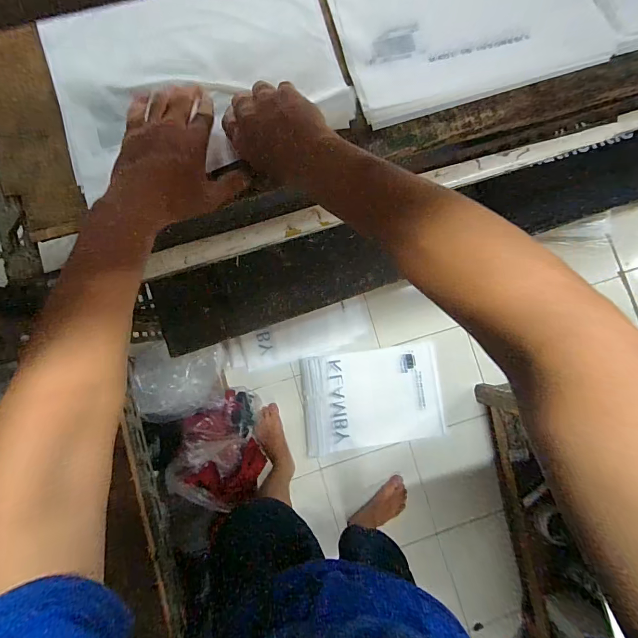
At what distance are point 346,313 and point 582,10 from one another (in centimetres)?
89.8

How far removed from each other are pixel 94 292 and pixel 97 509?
151mm

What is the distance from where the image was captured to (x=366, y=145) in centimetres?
42.1

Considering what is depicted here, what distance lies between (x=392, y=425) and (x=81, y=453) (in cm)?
113.8

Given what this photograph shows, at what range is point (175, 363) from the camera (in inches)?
36.69

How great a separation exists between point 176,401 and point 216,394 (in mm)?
104

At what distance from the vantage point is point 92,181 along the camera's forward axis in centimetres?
37.3

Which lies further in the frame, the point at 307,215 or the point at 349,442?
the point at 349,442

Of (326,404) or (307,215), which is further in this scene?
(326,404)

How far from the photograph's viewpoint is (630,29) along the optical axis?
453mm

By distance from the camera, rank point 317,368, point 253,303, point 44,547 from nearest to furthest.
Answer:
1. point 44,547
2. point 253,303
3. point 317,368

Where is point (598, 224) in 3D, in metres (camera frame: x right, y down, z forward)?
(0.966, -0.333, 1.357)

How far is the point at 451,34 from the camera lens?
42.7 cm

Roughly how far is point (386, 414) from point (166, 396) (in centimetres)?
70.0

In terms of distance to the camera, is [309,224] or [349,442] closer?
[309,224]

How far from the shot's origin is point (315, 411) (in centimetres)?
120.1

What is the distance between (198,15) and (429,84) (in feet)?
0.886

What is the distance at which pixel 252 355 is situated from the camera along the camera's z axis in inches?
47.60

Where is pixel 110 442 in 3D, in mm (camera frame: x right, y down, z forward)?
(-150, 88, 267)

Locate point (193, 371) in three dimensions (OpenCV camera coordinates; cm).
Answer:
(-32.1, 13.3, 95.3)

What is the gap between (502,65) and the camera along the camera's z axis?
0.436 metres

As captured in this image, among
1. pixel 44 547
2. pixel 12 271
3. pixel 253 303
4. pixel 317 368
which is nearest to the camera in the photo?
pixel 44 547

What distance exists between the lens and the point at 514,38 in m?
0.433
